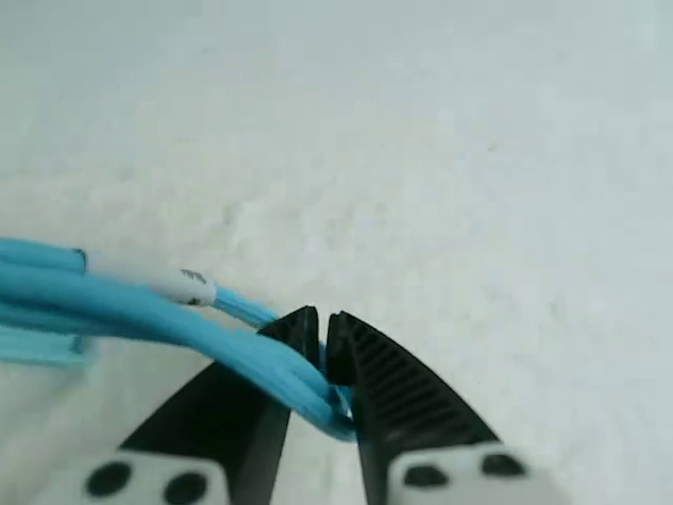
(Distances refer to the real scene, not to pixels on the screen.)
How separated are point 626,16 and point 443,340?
28.7 cm

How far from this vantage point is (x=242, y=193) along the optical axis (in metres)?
0.259

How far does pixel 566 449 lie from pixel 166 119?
268 millimetres

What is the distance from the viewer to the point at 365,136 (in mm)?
280

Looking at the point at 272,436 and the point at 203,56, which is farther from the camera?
the point at 203,56

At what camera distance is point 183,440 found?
0.084 metres

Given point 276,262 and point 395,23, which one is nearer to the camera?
point 276,262

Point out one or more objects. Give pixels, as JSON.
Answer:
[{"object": "blue cord", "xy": [198, 332]}]

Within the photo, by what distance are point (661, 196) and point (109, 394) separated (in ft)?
0.944

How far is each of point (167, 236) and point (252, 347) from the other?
0.521 feet

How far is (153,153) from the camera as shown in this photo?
0.902 feet

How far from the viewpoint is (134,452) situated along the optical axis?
79 millimetres

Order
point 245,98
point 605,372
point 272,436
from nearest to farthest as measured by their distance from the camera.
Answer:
1. point 272,436
2. point 605,372
3. point 245,98

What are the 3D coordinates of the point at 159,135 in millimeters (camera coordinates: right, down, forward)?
(-102, -66, 283)

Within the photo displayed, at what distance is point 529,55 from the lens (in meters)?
0.315

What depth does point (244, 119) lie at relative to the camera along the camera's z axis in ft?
0.945

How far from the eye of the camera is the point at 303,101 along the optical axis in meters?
0.295

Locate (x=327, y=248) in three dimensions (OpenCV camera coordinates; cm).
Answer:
(-0.2, 0.1, 24.0)
